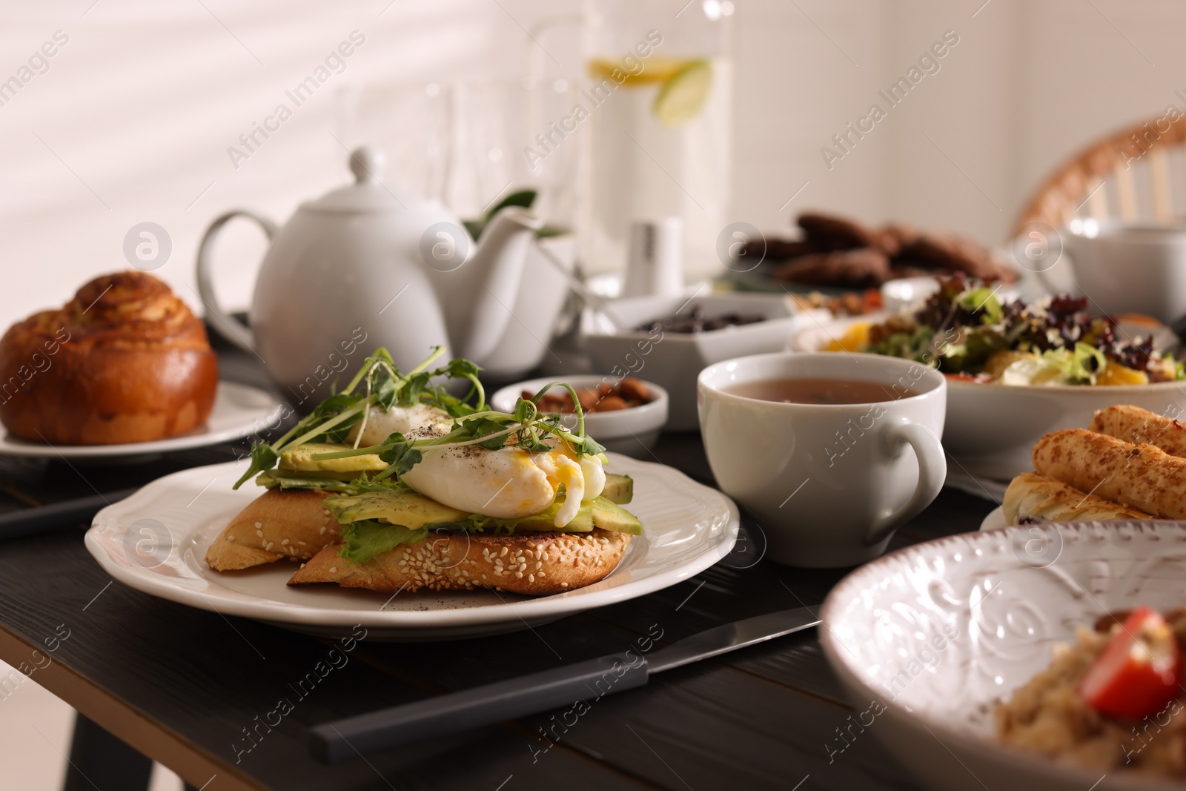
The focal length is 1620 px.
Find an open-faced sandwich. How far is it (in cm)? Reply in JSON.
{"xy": [433, 490], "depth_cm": 55.7}
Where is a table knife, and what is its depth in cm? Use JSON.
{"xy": [540, 689], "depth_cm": 48.4}
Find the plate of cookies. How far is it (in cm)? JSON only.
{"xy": [857, 262], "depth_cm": 112.8}
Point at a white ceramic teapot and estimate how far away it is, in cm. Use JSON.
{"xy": [373, 284], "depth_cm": 77.6}
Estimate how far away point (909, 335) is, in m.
0.77
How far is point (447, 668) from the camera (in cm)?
52.7
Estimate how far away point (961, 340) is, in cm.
74.3
